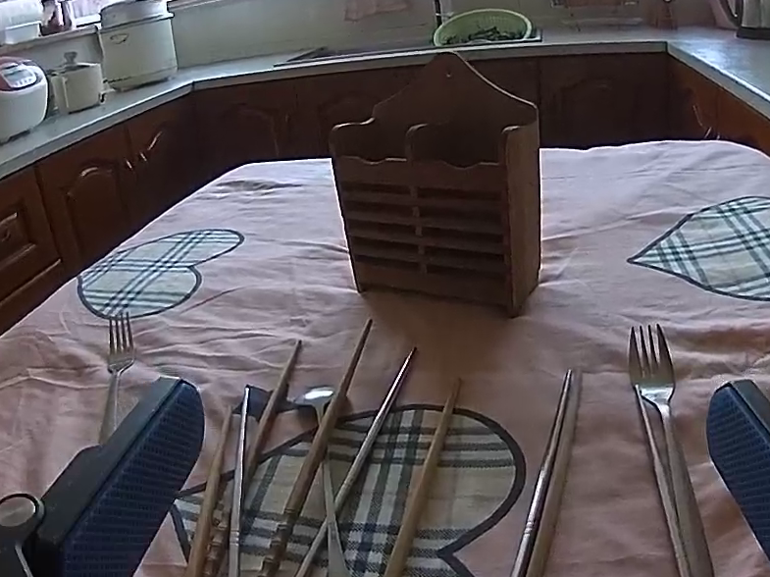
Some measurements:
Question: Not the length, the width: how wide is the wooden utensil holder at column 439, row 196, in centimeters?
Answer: 16.0 cm

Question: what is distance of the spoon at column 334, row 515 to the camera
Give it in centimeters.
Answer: 27.2 cm

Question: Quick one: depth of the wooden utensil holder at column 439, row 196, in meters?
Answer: 0.439 m

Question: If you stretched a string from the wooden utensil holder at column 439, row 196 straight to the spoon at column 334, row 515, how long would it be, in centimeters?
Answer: 23.8 cm

